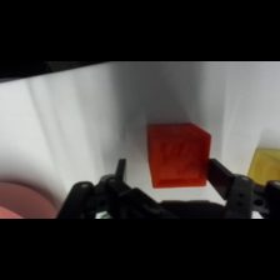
- The point at (115, 110) or the red cube at (176, 154): which one is nearer the camera?
= red cube at (176, 154)
- How far is it from the red cube at (176, 154) over to the point at (115, 110), in millimeters? Leave out the unit.
= 89
- distance from camera to the point at (206, 179), in millimeters? Leave out the unit.
= 154
- Of the point at (225, 147) and the point at (146, 201), which one is farther from the camera?
= point at (225, 147)
- Has the point at (224, 191) got more than 60 millimeters of space between it and the camera?
= yes
- How much distance lies between the point at (206, 179) and the point at (260, 84), point to point, in millimeters? Leave out the unit.
= 127
- Along the viewing direction, how far away is the point at (260, 84), in millimeters? Leave out the unit.
= 173
- the depth at the point at (121, 132), in millimeters? Leave out the unit.
= 190
